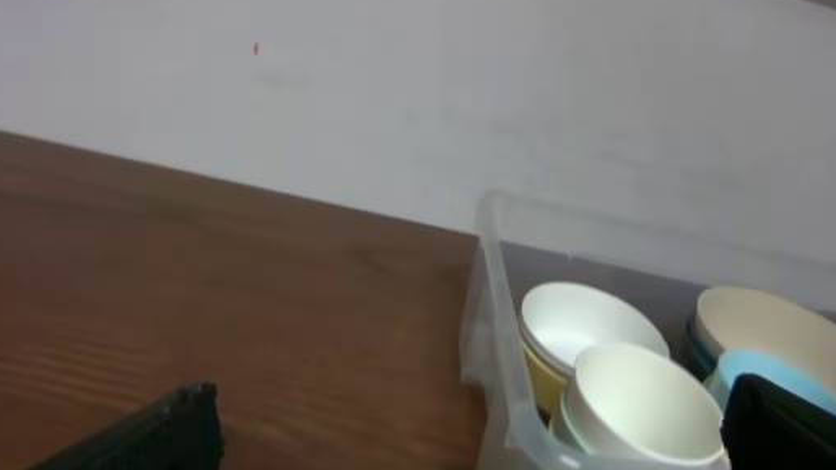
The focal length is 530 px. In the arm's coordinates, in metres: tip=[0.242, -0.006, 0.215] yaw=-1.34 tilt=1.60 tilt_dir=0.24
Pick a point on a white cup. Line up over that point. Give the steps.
White cup: pixel (641, 410)
Spot straight below the gripper: below the picture
Gap right in the picture ≈ 0.132 m
Gap up in the picture ≈ 0.141 m
Picture right, in the arm's axes = (cos(yaw), sin(yaw)) = (cos(-1.34), sin(-1.34)) = (0.229, -0.973)
Picture up, in the arm's axes = (-sin(yaw), cos(yaw)) = (0.973, 0.229)
Move = gap right * picture right + gap up * picture up = 0.132 * (0.229, -0.973) + 0.141 * (0.973, 0.229) = (0.167, -0.096) m
Target = tip + move = (0.242, -0.006) + (0.167, -0.096) = (0.409, -0.102) m
Length of the move = sqrt(0.167^2 + (-0.096)^2) = 0.193 m
Lined up before the move (within 0.02 m)? 0.193 >= 0.02, so no
